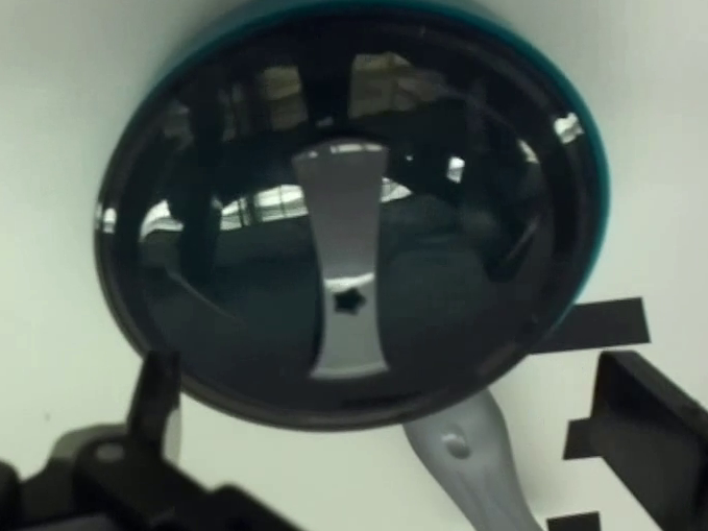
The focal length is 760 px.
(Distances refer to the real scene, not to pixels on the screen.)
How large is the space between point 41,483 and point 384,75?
104 mm

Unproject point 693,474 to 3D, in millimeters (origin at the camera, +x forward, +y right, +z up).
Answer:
(134, 54, -34)

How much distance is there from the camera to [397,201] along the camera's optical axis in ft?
0.574

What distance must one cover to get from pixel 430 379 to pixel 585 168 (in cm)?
6.6

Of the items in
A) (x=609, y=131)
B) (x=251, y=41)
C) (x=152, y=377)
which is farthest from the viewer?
(x=609, y=131)

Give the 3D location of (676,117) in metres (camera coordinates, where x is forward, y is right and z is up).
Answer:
(0.201, 0.077, 0.036)

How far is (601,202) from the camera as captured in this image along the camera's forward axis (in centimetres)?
18.7

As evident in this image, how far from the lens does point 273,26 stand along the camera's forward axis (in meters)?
0.157

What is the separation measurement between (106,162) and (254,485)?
13.8 centimetres

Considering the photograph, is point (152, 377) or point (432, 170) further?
point (432, 170)

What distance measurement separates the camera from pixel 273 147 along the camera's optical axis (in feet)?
0.550

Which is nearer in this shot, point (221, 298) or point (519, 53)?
point (519, 53)

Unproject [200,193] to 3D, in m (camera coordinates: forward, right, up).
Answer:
(0.173, -0.035, 0.017)

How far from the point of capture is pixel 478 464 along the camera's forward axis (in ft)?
0.781

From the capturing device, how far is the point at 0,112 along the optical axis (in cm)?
18.1

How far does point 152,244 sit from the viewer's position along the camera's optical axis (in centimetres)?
18.0

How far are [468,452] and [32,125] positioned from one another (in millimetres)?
155

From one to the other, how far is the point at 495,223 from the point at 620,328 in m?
0.082

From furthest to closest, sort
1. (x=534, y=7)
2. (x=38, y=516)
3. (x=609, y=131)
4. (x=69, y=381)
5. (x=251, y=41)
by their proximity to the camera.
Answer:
(x=69, y=381)
(x=609, y=131)
(x=534, y=7)
(x=251, y=41)
(x=38, y=516)

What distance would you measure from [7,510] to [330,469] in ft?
0.605

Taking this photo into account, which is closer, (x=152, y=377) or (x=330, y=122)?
(x=152, y=377)

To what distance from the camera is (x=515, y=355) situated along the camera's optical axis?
8.09 inches

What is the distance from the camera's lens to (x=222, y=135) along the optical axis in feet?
0.545
